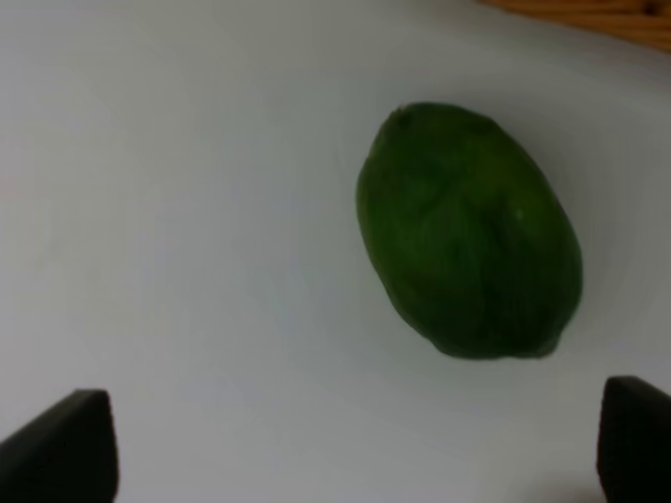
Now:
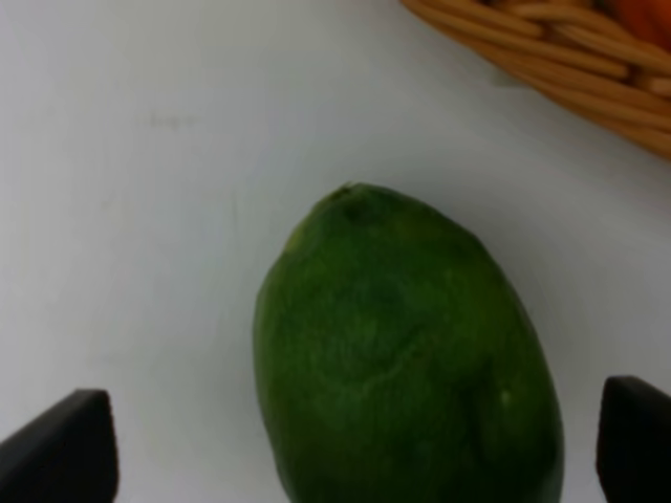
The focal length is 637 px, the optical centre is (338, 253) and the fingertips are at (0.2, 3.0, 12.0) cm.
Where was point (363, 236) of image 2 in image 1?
[410, 134]
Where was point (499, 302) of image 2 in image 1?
[510, 153]
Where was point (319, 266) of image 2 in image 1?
[385, 160]
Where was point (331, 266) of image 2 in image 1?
[393, 157]
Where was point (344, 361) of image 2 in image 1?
[409, 209]
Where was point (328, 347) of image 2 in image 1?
[398, 204]
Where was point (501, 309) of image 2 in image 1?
[512, 158]
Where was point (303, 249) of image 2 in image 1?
[377, 153]
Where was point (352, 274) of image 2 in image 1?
[407, 158]
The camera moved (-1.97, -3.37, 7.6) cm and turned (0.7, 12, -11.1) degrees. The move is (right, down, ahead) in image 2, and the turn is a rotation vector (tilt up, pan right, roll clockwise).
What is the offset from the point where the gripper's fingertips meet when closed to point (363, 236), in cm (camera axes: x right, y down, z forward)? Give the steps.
Match in image 1: (410, 134)
Lens distortion: small
With the camera's turn undone = (410, 134) rotated by (-0.7, -12, 11.1) degrees = (298, 146)
Parallax in y = 146 - 236 = -90 px
Pixels from centre = 146 - 253 = -107 px
Depth = (focal length × move down - pixels from centre × move ahead) / parallax = (637 × (-3.37) - (-107) × 7.6) / (-90) = (-2146.69 - (-813.2)) / (-90) = -1333.49 / (-90) = 14.8 cm
Right of the camera = (x - centre x) × depth / focal length = (363 - 338) × 14.8 / 637 = 0.6 cm
Down from the camera = (y - centre y) × depth / focal length = (236 - 253) × 14.8 / 637 = -0.4 cm
From the fingertips = (right, down, depth) - fingertips = (0.6, -0.4, 14.8) - (0.2, 3.0, 12.0) = (0.4, -3.4, 2.8) cm
Between the fingers? no
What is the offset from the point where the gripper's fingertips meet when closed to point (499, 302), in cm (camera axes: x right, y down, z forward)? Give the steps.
Match in image 1: (510, 153)
Lens distortion: small
With the camera's turn undone = (510, 153) rotated by (-0.7, -12, 11.1) degrees = (388, 185)
Parallax in y = 185 - 302 = -117 px
Pixels from centre = 185 - 253 = -68 px
Depth = (focal length × move down - pixels from centre × move ahead) / parallax = (637 × (-3.37) - (-68) × 7.6) / (-117) = (-2146.69 - (-516.8)) / (-117) = -1629.89 / (-117) = 13.9 cm
Right of the camera = (x - centre x) × depth / focal length = (499 - 338) × 13.9 / 637 = 3.5 cm
Down from the camera = (y - centre y) × depth / focal length = (302 - 253) × 13.9 / 637 = 1.1 cm
From the fingertips = (right, down, depth) - fingertips = (3.5, 1.1, 13.9) - (0.2, 3.0, 12.0) = (3.3, -1.9, 1.9) cm
Between the fingers? no
